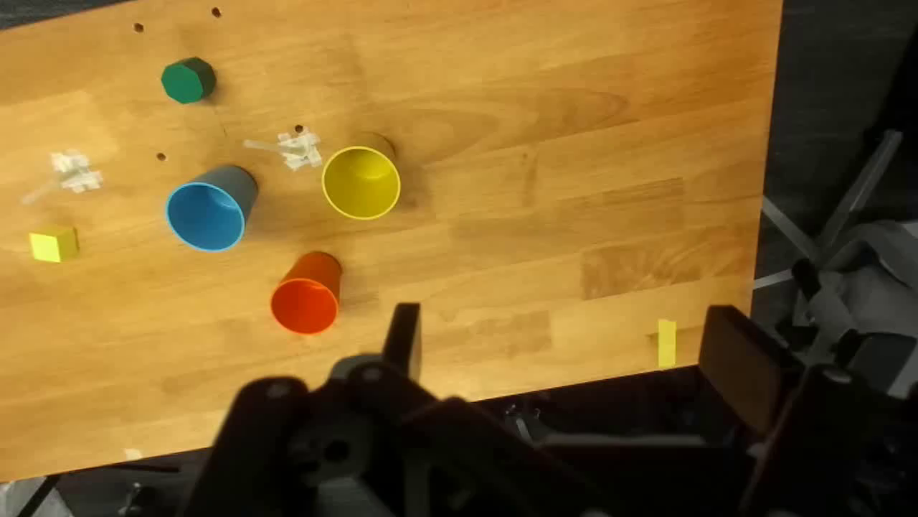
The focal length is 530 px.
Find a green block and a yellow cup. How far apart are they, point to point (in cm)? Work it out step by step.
Green block: at (186, 82), depth ~ 51.4 cm
Yellow cup: at (361, 183), depth ~ 59.3 cm
Difference across the image ~ 17.8 cm
Depth difference = 59.3 - 51.4 = 7.9 cm
Straight-line distance = sqrt(difference across the image**2 + depth difference**2) = sqrt(17.8**2 + 7.9**2) = 19.5 cm
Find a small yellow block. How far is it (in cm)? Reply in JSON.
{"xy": [49, 246], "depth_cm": 60.7}
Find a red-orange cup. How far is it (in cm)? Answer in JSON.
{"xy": [305, 305], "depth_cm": 63.1}
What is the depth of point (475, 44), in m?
0.541
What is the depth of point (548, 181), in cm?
61.9
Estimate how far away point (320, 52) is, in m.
0.539
